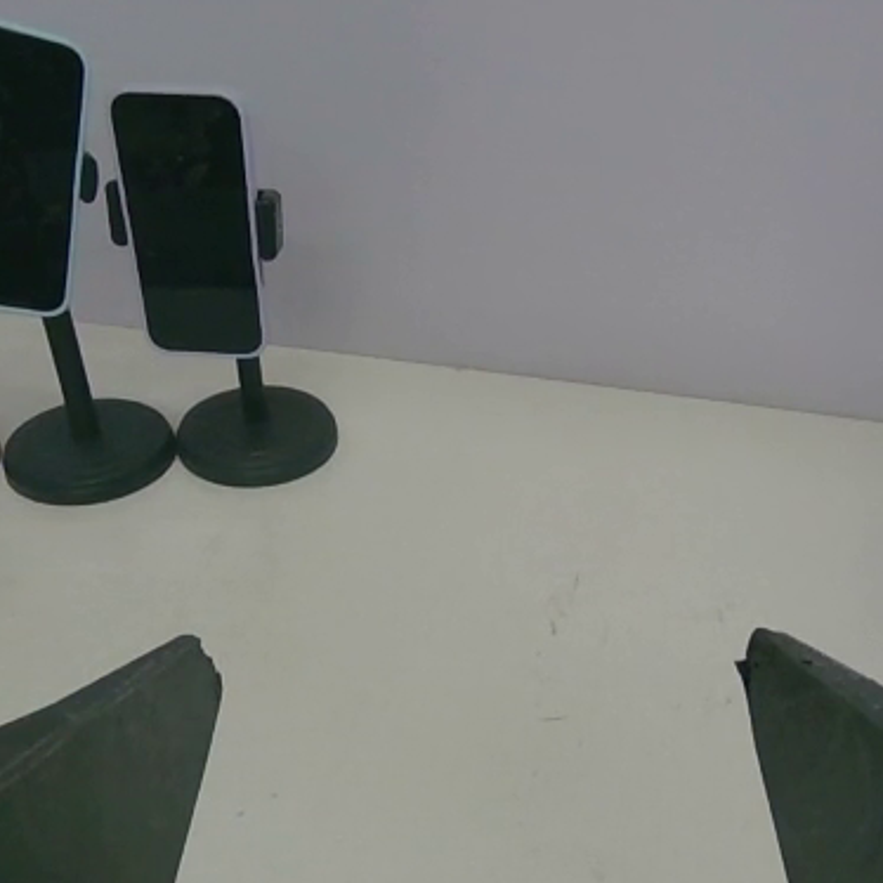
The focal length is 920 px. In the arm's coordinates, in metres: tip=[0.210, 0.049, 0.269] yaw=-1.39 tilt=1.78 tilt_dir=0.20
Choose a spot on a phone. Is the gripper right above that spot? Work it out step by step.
Phone: pixel (180, 142)
Going straight down, the gripper lands: below the picture
Offset right in the picture ≈ -0.164 m
Offset up in the picture ≈ 0.407 m
Picture right, in the arm's axes = (cos(yaw), sin(yaw)) = (cos(-1.39), sin(-1.39)) = (0.180, -0.984)
Picture up, in the arm's axes = (-sin(yaw), cos(yaw)) = (0.984, 0.180)
Move = offset right * picture right + offset up * picture up = -0.164 * (0.180, -0.984) + 0.407 * (0.984, 0.180) = (0.371, 0.235) m
Goal = tip + move = (0.210, 0.049) + (0.371, 0.235) = (0.581, 0.284) m
Length of the move = sqrt(0.371^2 + 0.235^2) = 0.439 m
Lined up (within 0.02 m)? 0.439 >= 0.02, so no
